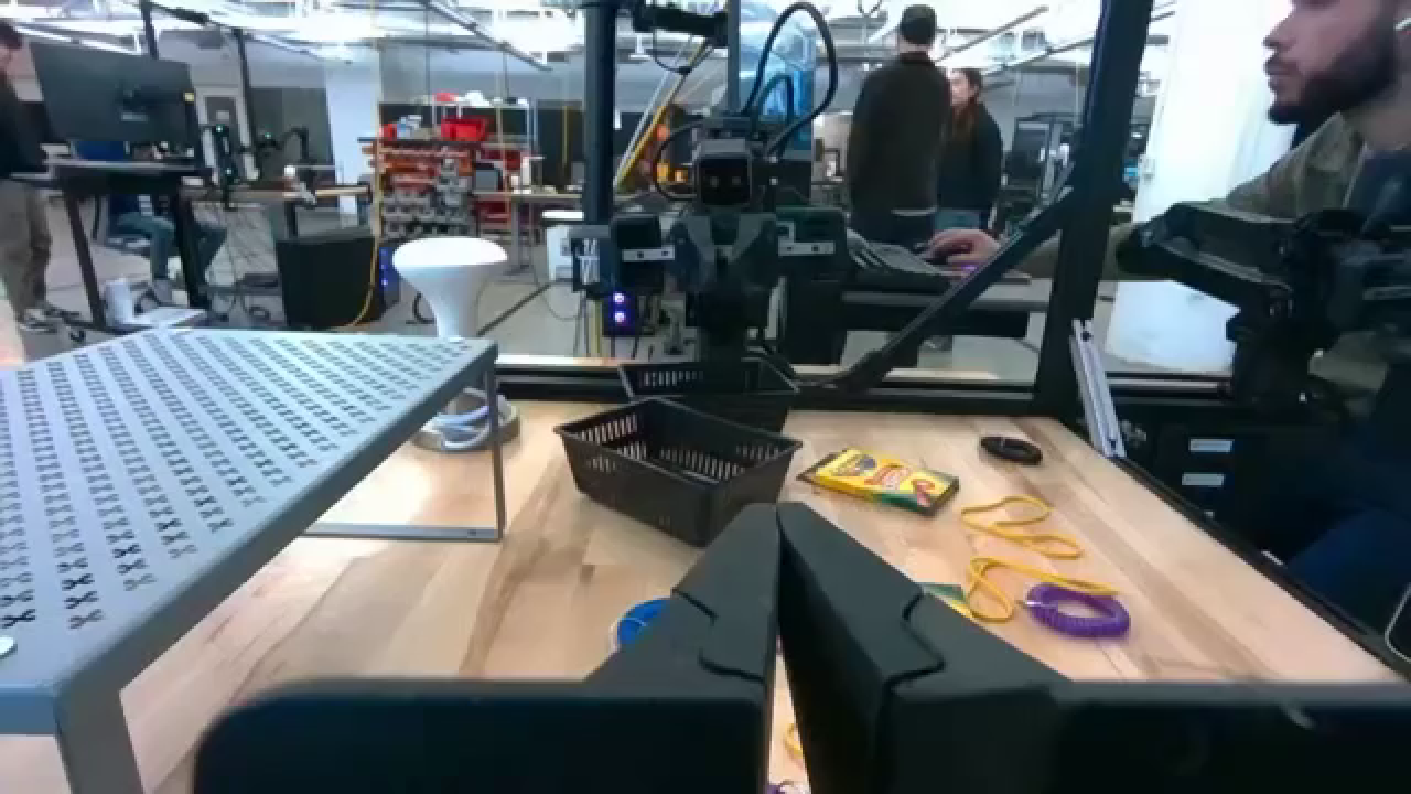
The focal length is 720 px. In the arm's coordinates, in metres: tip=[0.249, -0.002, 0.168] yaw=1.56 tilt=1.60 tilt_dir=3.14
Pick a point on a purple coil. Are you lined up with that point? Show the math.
Purple coil: pixel (1085, 627)
Where the gripper would land if lowered straight down: below the picture
Error right in the picture ≈ 0.206 m
Error up in the picture ≈ 0.247 m
Picture right, in the arm's axes = (cos(yaw), sin(yaw)) = (cos(1.56), sin(1.56)) = (0.011, 1.000)
Picture up, in the arm's axes = (-sin(yaw), cos(yaw)) = (-1.000, 0.011)
Move = error right × picture right + error up × picture up = 0.206 × (0.011, 1.000) + 0.247 × (-1.000, 0.011) = (-0.245, 0.209) m
Target = tip + move = (0.249, -0.002) + (-0.245, 0.209) = (0.004, 0.207) m
Distance to move = √((-0.245)² + 0.209²) = 0.322 m
Lined up (within 0.02 m)? 0.322 ≥ 0.02, so no
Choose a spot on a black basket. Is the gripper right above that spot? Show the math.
Black basket: pixel (673, 481)
Where the gripper would land if lowered straight down: below the picture
Error right in the picture ≈ -0.034 m
Error up in the picture ≈ 0.346 m
Picture right, in the arm's axes = (cos(yaw), sin(yaw)) = (cos(1.56), sin(1.56)) = (0.011, 1.000)
Picture up, in the arm's axes = (-sin(yaw), cos(yaw)) = (-1.000, 0.011)
Move = error right × picture right + error up × picture up = -0.034 × (0.011, 1.000) + 0.346 × (-1.000, 0.011) = (-0.346, -0.030) m
Target = tip + move = (0.249, -0.002) + (-0.346, -0.030) = (-0.097, -0.032) m
Distance to move = √((-0.346)² + (-0.030)²) = 0.347 m
Lined up (within 0.02 m)? 0.347 ≥ 0.02, so no
